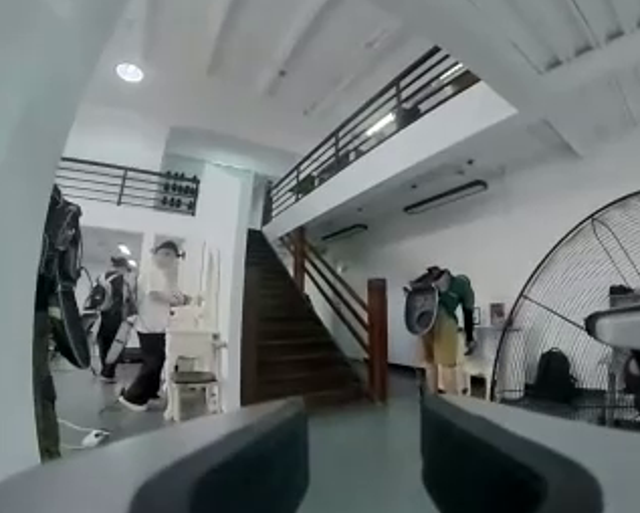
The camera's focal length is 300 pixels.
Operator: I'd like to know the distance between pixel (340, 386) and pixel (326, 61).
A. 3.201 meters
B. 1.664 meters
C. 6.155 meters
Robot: C
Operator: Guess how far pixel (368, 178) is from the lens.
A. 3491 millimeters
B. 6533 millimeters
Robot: A
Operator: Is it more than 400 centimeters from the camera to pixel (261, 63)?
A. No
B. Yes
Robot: B
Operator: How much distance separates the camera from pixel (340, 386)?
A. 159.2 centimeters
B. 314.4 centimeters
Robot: B
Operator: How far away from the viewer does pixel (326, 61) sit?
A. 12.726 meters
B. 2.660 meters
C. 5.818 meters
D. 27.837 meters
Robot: C
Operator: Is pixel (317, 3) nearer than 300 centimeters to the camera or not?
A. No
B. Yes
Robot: A
